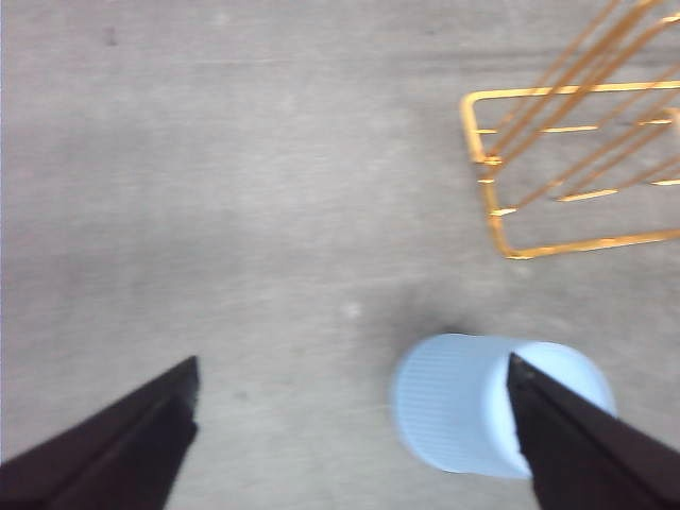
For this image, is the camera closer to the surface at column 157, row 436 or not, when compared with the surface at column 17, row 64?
Yep
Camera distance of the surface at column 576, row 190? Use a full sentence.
The surface at column 576, row 190 has a depth from the camera of 36.6 centimeters.
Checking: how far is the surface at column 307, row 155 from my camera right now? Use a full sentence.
From the lens, the surface at column 307, row 155 is about 34.1 centimeters away.
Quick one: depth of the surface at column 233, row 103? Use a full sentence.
The camera sees the surface at column 233, row 103 at a depth of 34.2 centimeters.
